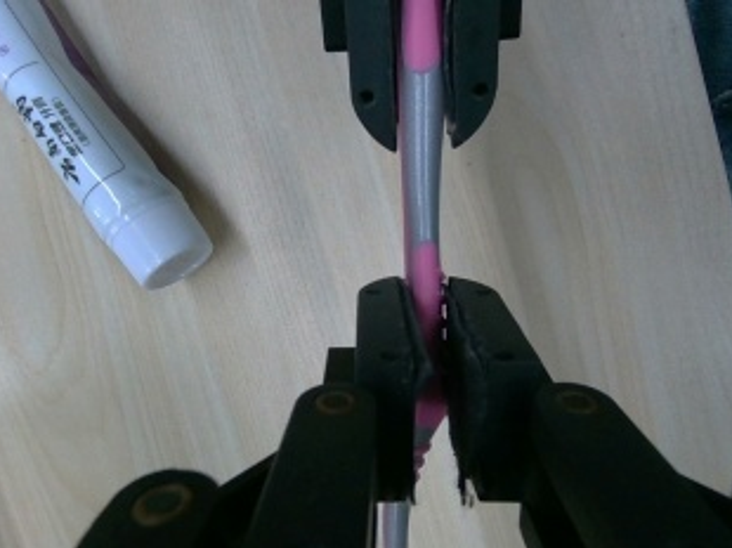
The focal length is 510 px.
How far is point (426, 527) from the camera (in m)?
0.189
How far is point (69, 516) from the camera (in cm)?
20.4
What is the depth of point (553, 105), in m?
0.174
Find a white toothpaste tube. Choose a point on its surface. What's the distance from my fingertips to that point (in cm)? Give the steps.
Where the fingertips would meet: at (426, 317), depth ≈ 11.4 cm
White toothpaste tube: at (133, 206), depth ≈ 15.7 cm
Ahead = object depth − fingertip depth = 15.7 − 11.4 = 4.3 cm
Right of the fingertips ≈ -8.6 cm
Down from the fingertips ≈ -3.1 cm
Distance = √(ahead² + right² + down²) = √(4.3² + (-8.6)² + (-3.1)²) = 10.1 cm
